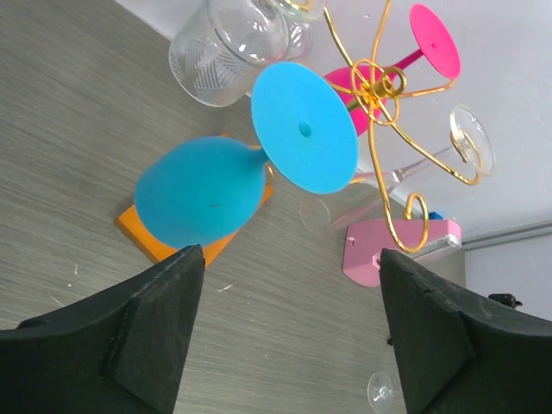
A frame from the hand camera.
sensor-to-point (x=154, y=137) distance	20.5 inches
point (x=508, y=222) camera range	35.2 inches
measured depth of point (x=67, y=34)	19.1 inches
point (x=159, y=31) to point (x=67, y=34) straight line	5.3 inches
point (x=508, y=222) ↔ point (x=450, y=70) distance	28.6 inches
point (x=25, y=121) z distance from camera	16.9 inches
distance from camera to point (x=450, y=70)	12.9 inches
larger camera distance point (x=159, y=31) or point (x=199, y=225)	point (x=159, y=31)
